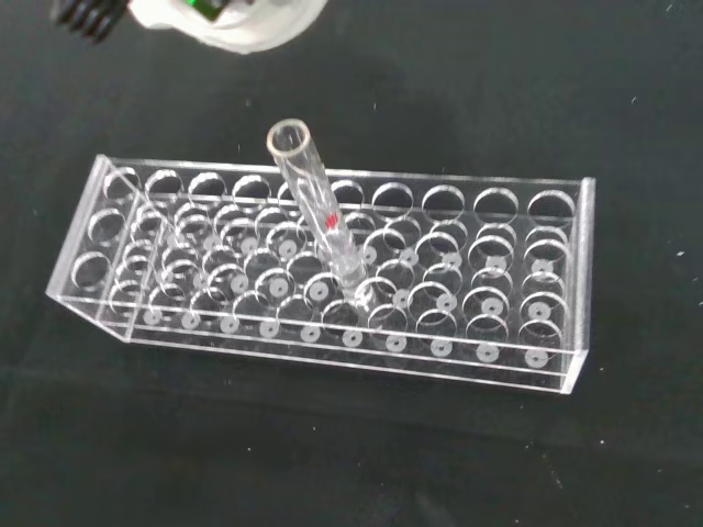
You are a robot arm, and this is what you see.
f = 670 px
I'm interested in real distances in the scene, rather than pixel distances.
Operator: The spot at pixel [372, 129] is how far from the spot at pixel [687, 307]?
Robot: 202 millimetres
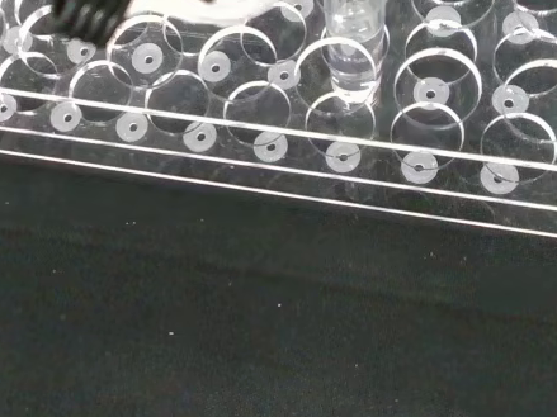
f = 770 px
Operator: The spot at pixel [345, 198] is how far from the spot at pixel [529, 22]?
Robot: 80 millimetres
